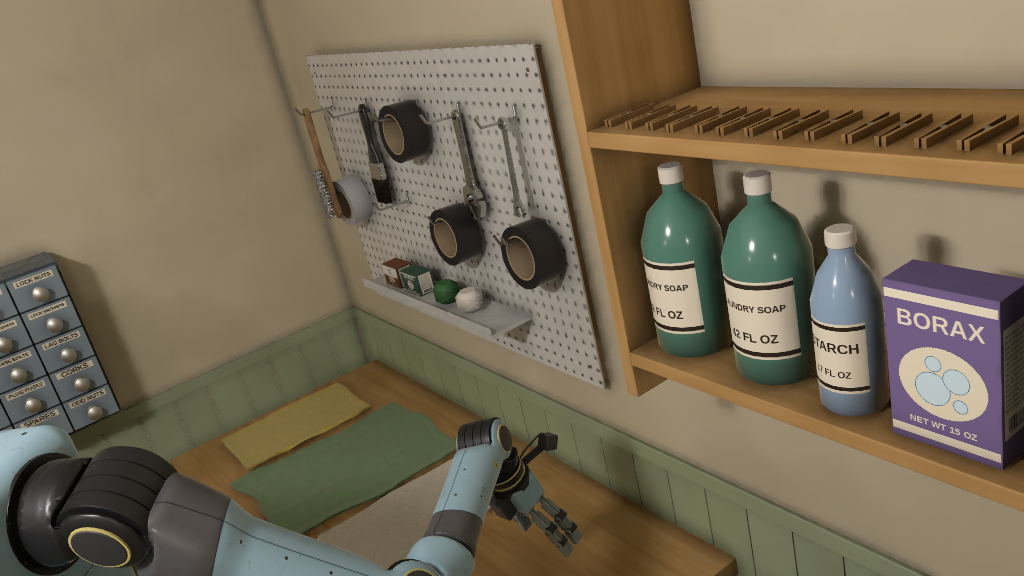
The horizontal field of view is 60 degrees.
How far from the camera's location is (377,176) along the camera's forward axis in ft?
6.450

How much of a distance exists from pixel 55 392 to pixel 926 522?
177.5 centimetres

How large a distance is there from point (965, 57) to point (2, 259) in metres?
1.991

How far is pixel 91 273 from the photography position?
2153 mm

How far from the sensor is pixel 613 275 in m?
1.138

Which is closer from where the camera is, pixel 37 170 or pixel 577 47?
pixel 577 47

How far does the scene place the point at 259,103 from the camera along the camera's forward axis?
2.309 meters

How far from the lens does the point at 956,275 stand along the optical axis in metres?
0.806

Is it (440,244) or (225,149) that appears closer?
(440,244)

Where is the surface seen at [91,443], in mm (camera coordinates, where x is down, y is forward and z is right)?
(387, 2223, -1046)

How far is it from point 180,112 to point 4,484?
146.4cm

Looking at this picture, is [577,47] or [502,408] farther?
[502,408]

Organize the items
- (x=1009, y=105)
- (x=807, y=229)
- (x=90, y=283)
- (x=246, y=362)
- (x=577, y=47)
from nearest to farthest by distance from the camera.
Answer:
(x=1009, y=105), (x=577, y=47), (x=807, y=229), (x=90, y=283), (x=246, y=362)

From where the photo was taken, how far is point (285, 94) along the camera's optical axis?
234.4 cm

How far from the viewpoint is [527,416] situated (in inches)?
76.50

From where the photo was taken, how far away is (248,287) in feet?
7.821

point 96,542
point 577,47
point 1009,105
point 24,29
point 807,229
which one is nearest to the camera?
point 1009,105

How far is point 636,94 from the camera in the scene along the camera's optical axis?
1101 millimetres

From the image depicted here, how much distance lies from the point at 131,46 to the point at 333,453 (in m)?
1.075

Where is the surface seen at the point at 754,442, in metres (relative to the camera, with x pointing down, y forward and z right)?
(0.235, 1.362, 0.369)

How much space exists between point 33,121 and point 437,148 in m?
0.979

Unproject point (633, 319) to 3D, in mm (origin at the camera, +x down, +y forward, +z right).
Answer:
(41, 1171, 159)

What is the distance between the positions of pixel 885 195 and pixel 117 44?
1790 mm
